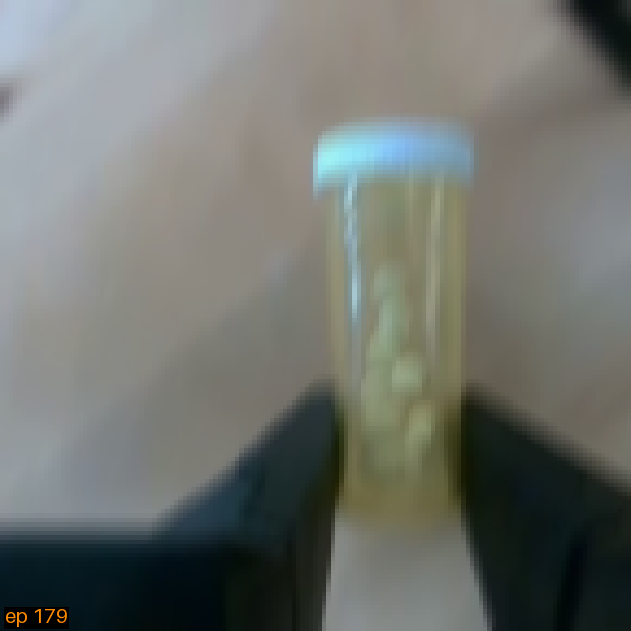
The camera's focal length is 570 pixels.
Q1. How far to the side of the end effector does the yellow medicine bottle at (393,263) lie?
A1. left by 0.3cm

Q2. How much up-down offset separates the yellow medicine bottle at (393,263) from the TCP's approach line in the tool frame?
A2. up by 3.2cm

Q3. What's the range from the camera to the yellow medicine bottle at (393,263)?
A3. about 9.4cm

